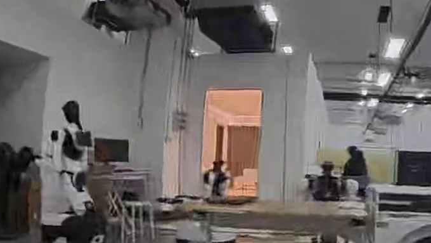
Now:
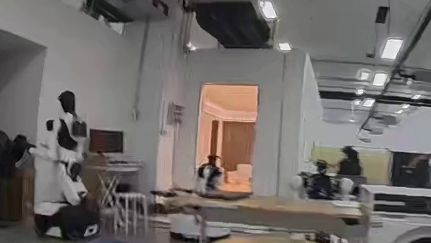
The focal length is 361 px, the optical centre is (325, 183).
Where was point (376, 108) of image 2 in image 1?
[380, 108]
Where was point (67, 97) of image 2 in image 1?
[71, 107]
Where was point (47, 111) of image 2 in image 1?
[52, 122]
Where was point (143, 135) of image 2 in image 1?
[148, 143]
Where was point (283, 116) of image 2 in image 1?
[287, 119]
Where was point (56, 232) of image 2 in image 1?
[62, 242]
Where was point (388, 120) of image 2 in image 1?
[392, 120]
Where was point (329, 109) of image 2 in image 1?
[333, 110]
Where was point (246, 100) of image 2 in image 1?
[250, 104]
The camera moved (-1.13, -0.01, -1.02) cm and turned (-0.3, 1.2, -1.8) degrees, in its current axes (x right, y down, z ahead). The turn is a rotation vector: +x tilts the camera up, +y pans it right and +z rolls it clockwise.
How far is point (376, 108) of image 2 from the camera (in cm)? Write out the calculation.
Match in image 1: (380, 108)
Lens distortion: small
Without the rotation = (380, 108) rotated by (0.3, -1.2, 1.8) degrees = (375, 108)
Shift in x = 375 − 376 = -1 px, too small to triangulate
Estimated depth ≈ 870.3 cm
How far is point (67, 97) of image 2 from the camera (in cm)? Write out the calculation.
Match in image 1: (71, 107)
Lens distortion: too large to triangulate
Estimated depth ≈ 308.9 cm
